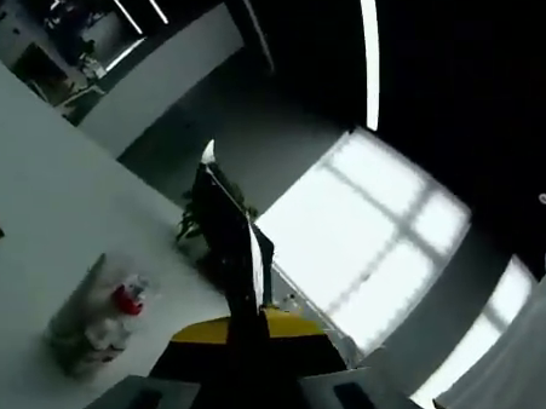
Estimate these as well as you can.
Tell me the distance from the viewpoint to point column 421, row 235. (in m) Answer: 2.214m
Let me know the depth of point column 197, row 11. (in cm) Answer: 236.9cm
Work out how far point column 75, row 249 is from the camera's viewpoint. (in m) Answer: 0.402m
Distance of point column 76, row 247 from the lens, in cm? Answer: 41.1cm
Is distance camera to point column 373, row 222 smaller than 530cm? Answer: yes
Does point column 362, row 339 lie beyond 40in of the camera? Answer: yes
